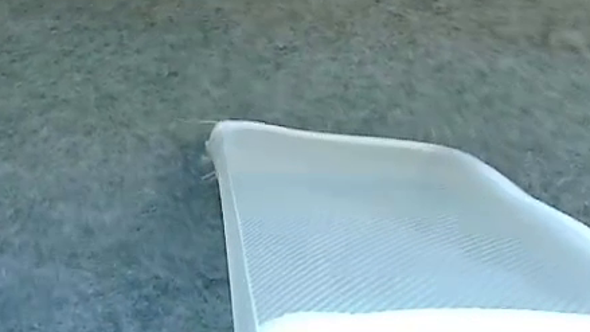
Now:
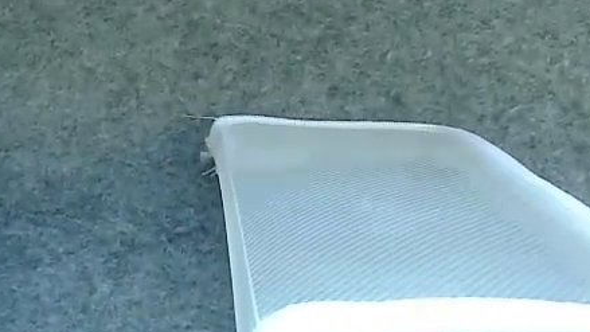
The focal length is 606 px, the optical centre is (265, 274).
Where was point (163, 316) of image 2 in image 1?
out of view
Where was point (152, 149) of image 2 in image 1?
[195, 204]
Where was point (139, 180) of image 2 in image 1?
[179, 231]
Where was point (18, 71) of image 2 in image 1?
[74, 138]
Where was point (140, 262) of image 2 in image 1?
[172, 306]
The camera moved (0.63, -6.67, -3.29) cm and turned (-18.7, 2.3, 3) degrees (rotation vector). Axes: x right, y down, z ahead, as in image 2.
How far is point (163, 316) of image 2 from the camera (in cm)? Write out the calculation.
Match in image 1: out of view, so can't triangulate
Estimated depth ≈ 29.1 cm
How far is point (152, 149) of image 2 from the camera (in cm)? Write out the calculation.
Match in image 1: (195, 204)
Lens distortion: small
With the camera's turn undone = (195, 204) rotated by (18.7, -2.3, -3) degrees = (152, -8)
Shift in y = -8 - 149 = -157 px
Pixels from centre = -8 - 274 = -282 px
Depth = (focal length × move down - pixels from centre × move ahead) / shift = (606 × (-6.67) - (-282) × (-3.29)) / (-157) = (-4042.02 - 927.78) / (-157) = -4969.8 / (-157) = 31.7 cm
